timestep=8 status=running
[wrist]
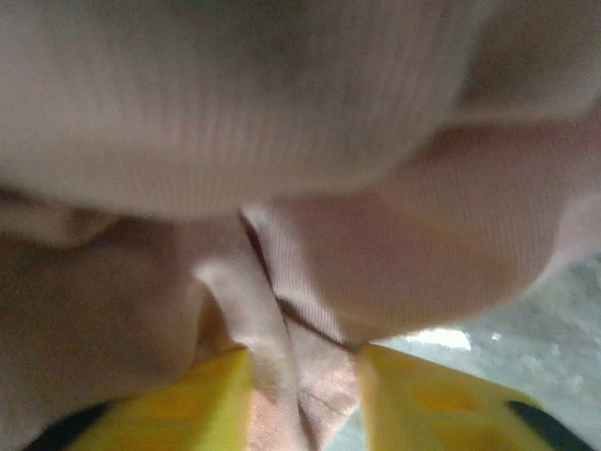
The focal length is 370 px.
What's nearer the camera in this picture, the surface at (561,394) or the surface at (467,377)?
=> The surface at (467,377).
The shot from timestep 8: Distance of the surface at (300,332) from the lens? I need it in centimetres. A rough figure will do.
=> About 10 cm.
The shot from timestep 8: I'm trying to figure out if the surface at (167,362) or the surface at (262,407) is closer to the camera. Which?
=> The surface at (167,362).
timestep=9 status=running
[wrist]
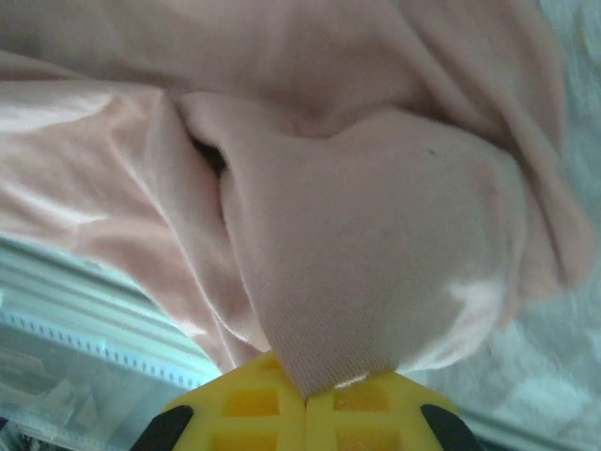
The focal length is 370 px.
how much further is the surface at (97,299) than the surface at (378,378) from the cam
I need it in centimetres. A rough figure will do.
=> About 27 cm.
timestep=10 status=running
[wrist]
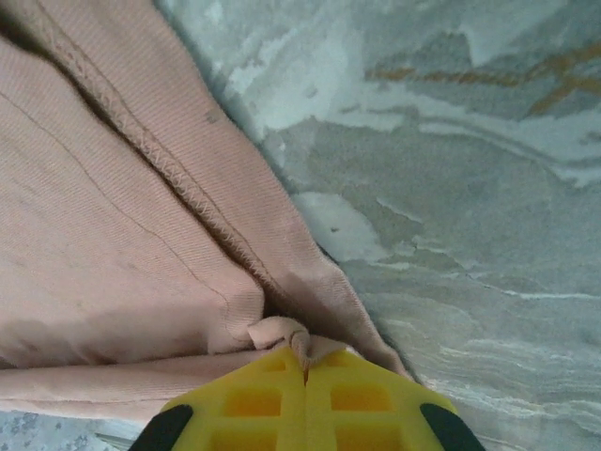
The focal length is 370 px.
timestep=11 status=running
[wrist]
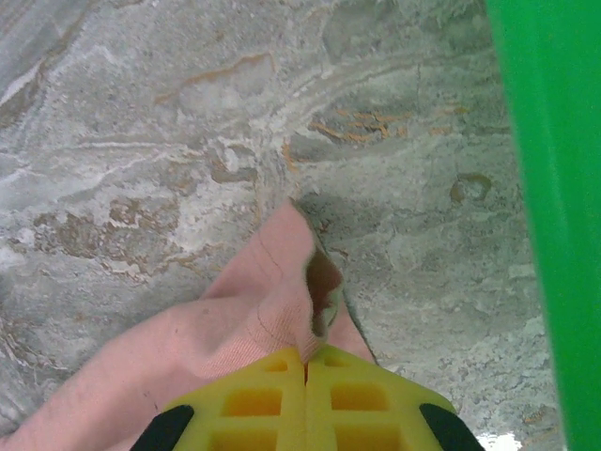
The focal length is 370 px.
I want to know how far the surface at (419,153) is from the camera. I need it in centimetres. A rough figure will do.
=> About 14 cm.
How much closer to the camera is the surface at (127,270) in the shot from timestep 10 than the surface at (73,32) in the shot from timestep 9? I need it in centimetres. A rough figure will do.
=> 6 cm.
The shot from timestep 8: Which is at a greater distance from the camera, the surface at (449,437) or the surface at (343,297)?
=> The surface at (343,297).
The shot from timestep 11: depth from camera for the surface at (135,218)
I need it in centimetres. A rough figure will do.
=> About 20 cm.
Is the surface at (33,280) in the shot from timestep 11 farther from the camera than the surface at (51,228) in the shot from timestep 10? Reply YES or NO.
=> YES.
